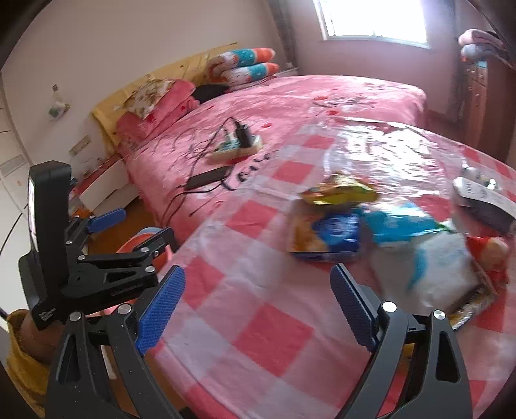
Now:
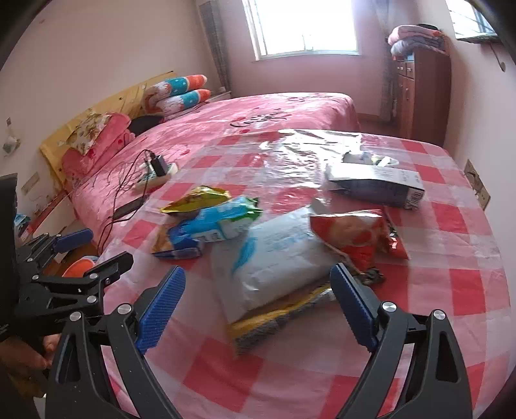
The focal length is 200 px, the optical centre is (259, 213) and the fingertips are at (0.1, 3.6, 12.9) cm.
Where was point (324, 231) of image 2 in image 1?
[477, 254]
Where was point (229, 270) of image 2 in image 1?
[404, 284]
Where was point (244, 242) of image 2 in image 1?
[415, 254]
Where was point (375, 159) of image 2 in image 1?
[484, 179]
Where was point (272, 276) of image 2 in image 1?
[443, 293]
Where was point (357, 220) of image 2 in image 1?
[498, 248]
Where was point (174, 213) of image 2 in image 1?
[324, 205]
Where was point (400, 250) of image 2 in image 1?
[506, 275]
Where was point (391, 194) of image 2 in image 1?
[500, 221]
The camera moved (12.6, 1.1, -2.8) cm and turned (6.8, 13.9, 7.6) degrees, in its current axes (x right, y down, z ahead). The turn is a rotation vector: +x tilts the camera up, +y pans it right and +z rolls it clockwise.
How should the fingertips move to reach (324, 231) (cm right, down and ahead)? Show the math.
Same point in image 1: (477, 254)
Lens distortion: too large to triangulate
Estimated depth ≈ 16.7 cm
Right of the camera ≈ 5.6 cm
Down from the camera ≈ 1.6 cm
From the fingertips = (right, down, depth) − fingertips = (5.6, 1.6, 16.7) − (0.1, 3.6, 12.9) = (5.5, -2.0, 3.8) cm
Between the fingers? no
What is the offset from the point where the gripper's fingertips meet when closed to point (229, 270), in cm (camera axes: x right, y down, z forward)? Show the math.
Same point in image 1: (404, 284)
Lens distortion: too large to triangulate
Estimated depth ≈ 17.5 cm
Right of the camera ≈ -2.8 cm
Down from the camera ≈ 5.3 cm
From the fingertips = (right, down, depth) − fingertips = (-2.8, 5.3, 17.5) − (0.1, 3.6, 12.9) = (-2.9, 1.7, 4.6) cm
Between the fingers? no
